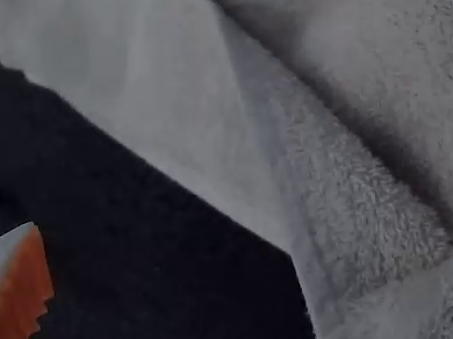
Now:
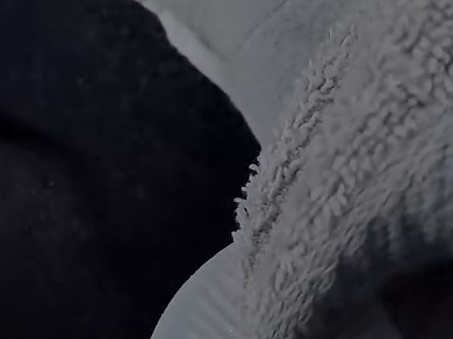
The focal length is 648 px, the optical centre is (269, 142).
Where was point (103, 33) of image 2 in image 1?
[5, 97]
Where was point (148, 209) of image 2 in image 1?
[47, 177]
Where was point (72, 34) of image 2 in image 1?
out of view
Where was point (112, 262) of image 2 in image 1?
[43, 222]
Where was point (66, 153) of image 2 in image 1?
[10, 179]
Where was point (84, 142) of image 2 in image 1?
[15, 165]
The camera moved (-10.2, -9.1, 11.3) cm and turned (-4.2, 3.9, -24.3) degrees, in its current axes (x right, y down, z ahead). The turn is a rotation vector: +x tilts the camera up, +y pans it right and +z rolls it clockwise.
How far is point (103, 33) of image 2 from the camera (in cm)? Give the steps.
Same point in image 1: (5, 97)
Lens distortion: too large to triangulate
Estimated depth: about 29.4 cm
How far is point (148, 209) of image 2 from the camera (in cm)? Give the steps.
Same point in image 1: (47, 177)
Lens distortion: too large to triangulate
Estimated depth: about 23.9 cm
